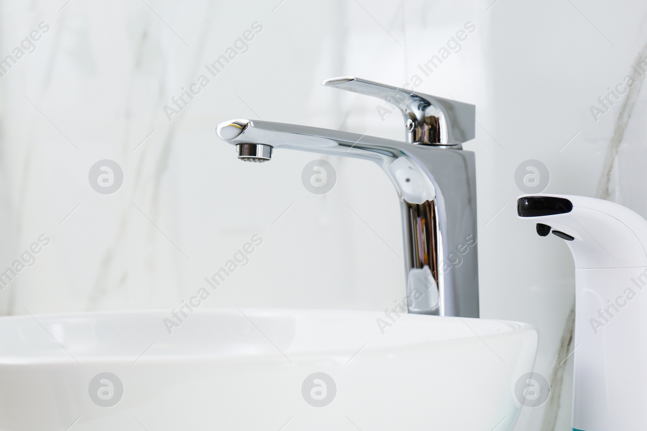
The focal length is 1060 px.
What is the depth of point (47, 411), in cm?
47.3
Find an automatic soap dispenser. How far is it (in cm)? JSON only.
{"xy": [625, 366], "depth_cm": 58.7}
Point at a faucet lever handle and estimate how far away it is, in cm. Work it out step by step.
Pixel: (419, 112)
Opposite edges: (326, 80), (474, 134)
Size in the image = sqrt((474 - 326)^2 + (134 - 80)^2) = 158 px
Real size ≈ 10.3 cm
Depth = focal length * real size / size in the image = 1060 * 10.3 / 158 = 69.1 cm
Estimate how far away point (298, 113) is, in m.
0.900
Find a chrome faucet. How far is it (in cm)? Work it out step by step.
Pixel: (413, 181)
Opposite edges: (324, 84), (477, 263)
Size in the image = sqrt((477 - 324)^2 + (263 - 84)^2) = 235 px
Real size ≈ 15.3 cm
Depth = focal length * real size / size in the image = 1060 * 15.3 / 235 = 69.0 cm
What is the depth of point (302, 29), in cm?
89.3
